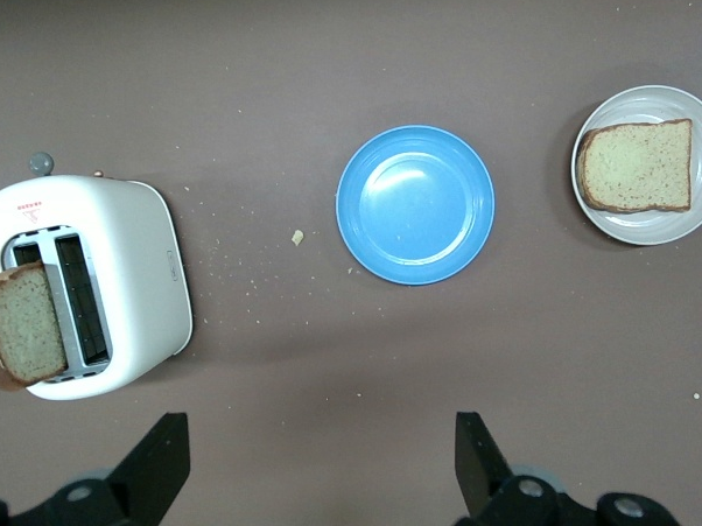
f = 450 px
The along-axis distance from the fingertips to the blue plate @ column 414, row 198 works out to 0.427 meters.
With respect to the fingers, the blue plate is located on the right.
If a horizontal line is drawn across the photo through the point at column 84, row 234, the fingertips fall below it.
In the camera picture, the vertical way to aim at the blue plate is up.
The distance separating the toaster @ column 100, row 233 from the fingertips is 0.365 meters.
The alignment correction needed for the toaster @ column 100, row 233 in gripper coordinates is 0.233 meters left and 0.055 meters up.
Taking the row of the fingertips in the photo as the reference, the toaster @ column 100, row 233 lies above it.
